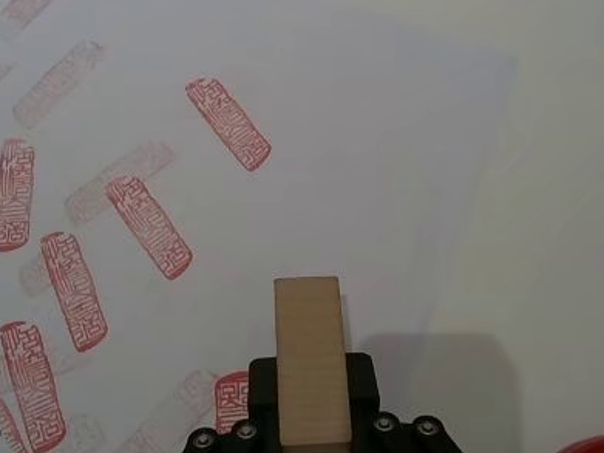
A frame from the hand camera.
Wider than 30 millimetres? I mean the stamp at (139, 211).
no
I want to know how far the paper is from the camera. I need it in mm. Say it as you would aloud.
two hundred eighteen millimetres
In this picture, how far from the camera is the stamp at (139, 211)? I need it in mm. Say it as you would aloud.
two hundred nine millimetres
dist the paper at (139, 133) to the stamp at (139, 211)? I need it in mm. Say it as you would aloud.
twenty-nine millimetres
